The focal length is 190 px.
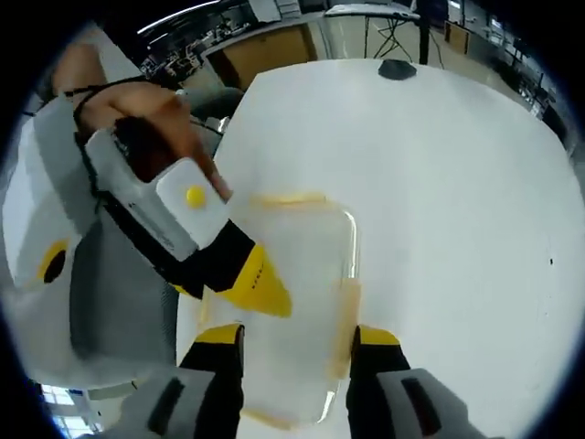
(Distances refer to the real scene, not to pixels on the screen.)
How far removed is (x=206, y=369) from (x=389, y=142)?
0.283m

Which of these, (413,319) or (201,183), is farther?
(413,319)

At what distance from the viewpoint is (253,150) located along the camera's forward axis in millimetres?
272

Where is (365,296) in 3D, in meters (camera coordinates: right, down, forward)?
(0.069, 0.061, 0.171)

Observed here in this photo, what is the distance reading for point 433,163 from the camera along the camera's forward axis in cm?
18.6

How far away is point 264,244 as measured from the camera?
22.0cm

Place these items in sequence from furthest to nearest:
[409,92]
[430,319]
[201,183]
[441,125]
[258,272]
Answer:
[409,92]
[441,125]
[430,319]
[258,272]
[201,183]

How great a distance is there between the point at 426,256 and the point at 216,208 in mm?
193

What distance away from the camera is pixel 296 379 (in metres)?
0.163

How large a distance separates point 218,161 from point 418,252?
314 millimetres

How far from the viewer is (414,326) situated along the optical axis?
0.480ft

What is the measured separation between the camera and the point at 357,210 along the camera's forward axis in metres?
0.199

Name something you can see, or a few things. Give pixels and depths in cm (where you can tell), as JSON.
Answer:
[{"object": "white table", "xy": [439, 183], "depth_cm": 17.8}, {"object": "clear plastic container", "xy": [292, 274]}]

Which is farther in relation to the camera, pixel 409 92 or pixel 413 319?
pixel 409 92

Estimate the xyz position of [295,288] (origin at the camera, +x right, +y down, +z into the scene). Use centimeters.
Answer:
(0.2, 5.7, 19.4)

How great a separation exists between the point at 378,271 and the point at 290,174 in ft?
0.514

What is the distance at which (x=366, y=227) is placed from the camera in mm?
191

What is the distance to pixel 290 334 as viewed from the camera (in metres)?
0.181
